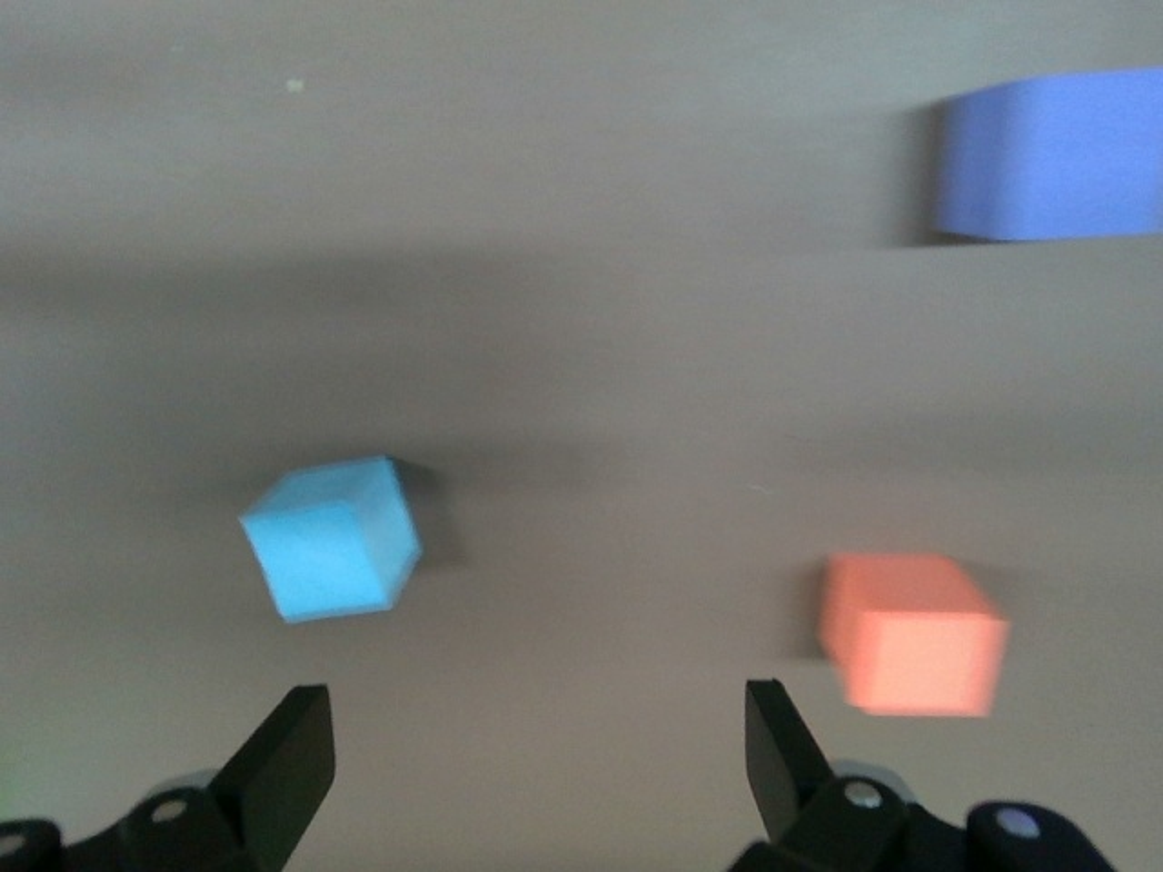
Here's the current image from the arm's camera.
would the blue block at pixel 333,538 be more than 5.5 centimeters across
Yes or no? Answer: Yes.
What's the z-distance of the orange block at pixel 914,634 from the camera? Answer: Around 35.2 centimeters.
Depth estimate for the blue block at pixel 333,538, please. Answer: Around 34.4 centimeters.
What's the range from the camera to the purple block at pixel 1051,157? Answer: Around 27.0 centimeters.
